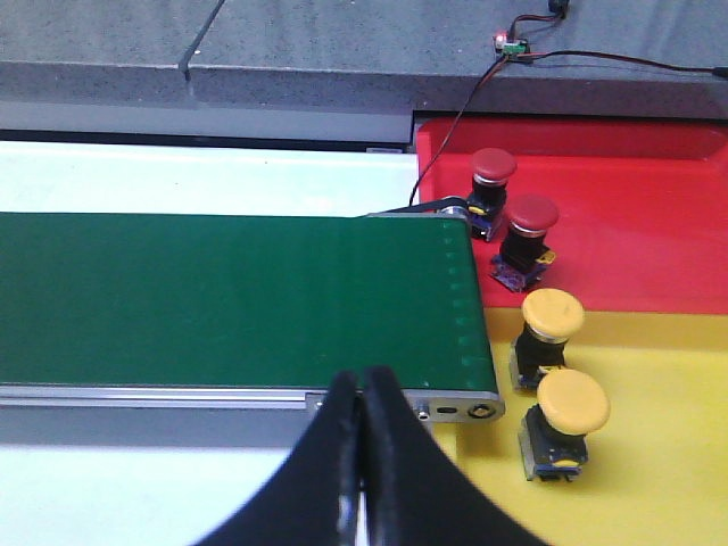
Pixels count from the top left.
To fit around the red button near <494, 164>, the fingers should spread 3.4 centimeters.
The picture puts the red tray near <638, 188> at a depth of 55.3 centimeters.
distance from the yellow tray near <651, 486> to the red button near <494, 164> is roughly 25.3 centimeters
